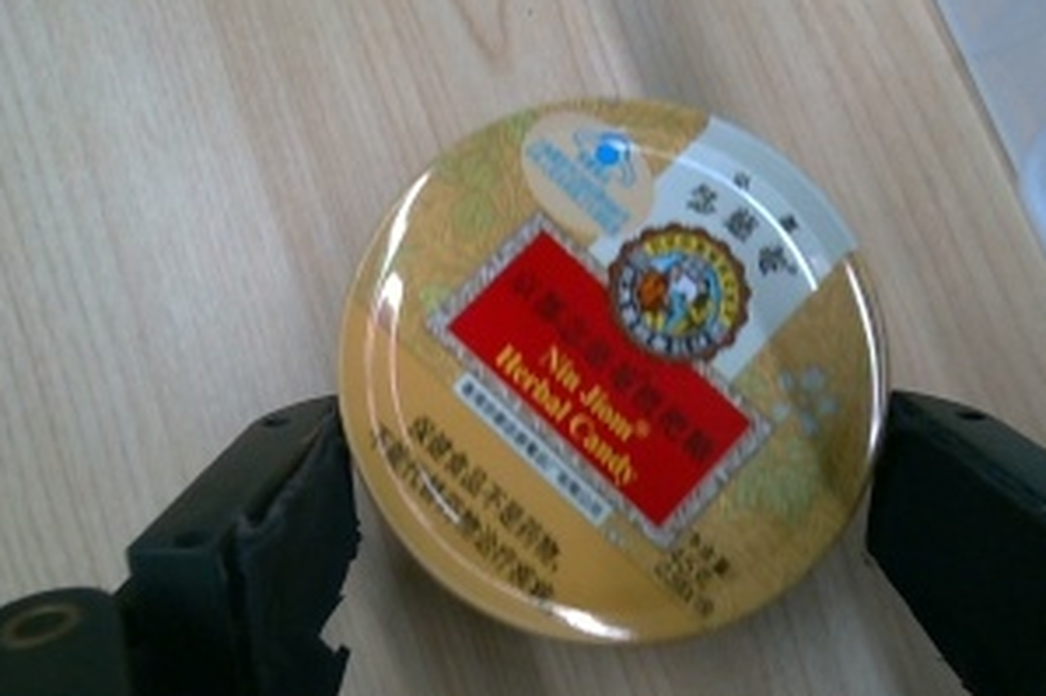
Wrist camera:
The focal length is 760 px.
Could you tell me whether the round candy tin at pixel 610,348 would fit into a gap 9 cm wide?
yes
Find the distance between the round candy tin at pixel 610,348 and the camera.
roughly 3.7 in
